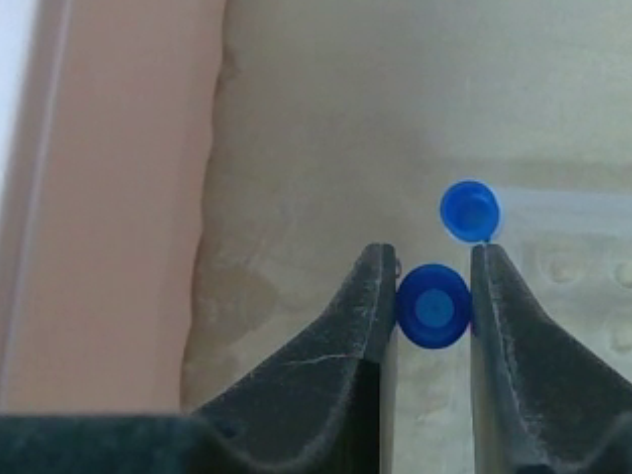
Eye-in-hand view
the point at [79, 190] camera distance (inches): 7.2
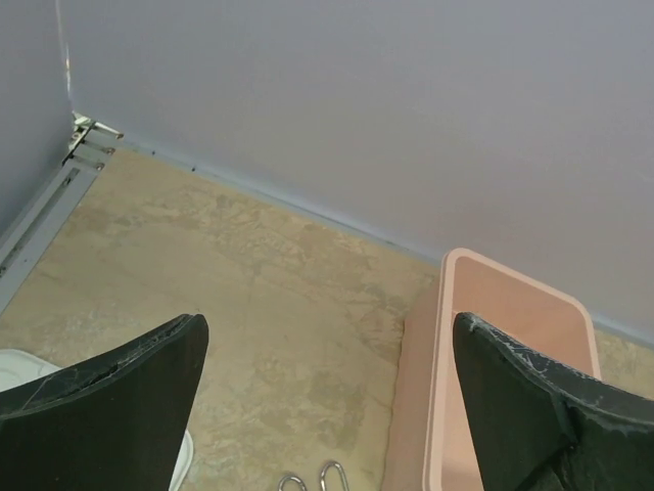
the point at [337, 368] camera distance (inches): 21.1
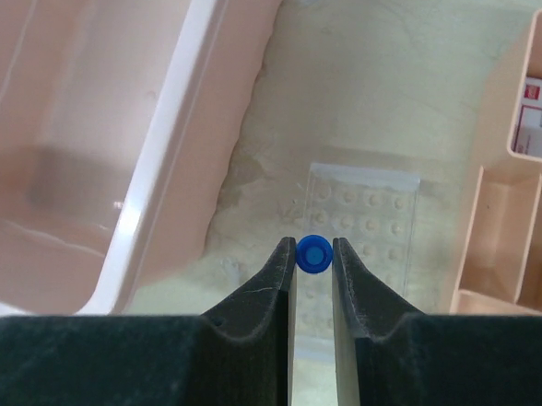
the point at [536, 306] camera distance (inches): 9.7
